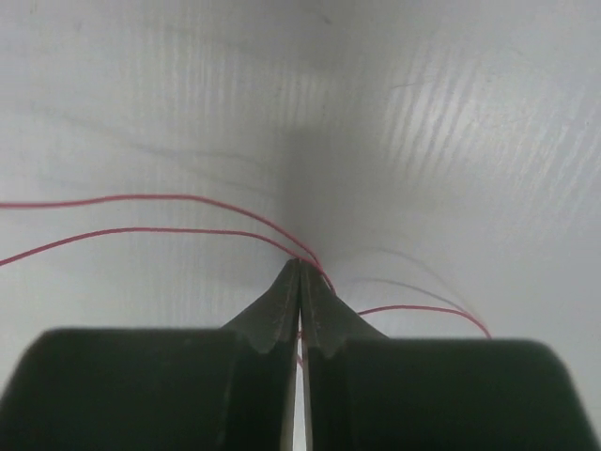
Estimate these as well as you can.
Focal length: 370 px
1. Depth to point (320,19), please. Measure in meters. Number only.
0.128
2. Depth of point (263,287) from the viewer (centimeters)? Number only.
16.3
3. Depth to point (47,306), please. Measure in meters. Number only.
0.177
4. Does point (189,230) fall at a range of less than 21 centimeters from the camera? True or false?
true
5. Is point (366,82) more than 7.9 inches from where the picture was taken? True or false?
false
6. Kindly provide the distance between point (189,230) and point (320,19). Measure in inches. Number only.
3.8
